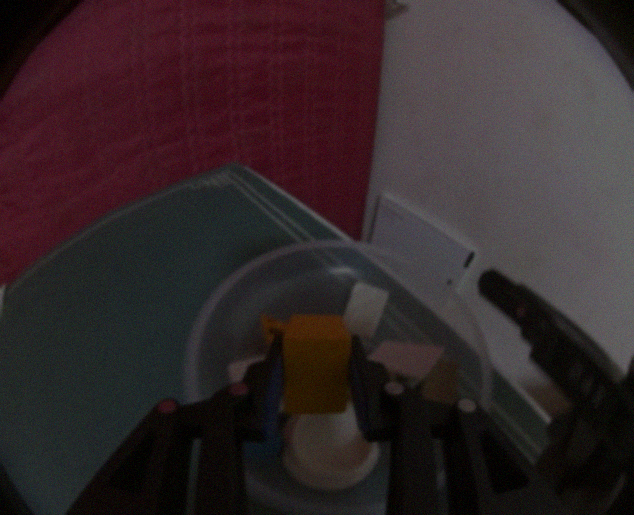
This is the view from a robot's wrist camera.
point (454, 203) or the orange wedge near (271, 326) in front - The orange wedge near (271, 326).
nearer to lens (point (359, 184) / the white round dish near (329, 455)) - The white round dish near (329, 455).
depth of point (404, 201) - 0.793 meters.
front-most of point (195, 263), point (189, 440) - Point (189, 440).
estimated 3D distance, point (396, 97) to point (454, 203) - 0.391 meters.
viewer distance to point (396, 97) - 0.592 meters.
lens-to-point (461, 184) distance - 0.586 meters.
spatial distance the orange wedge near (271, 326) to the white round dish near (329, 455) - 0.095 meters.
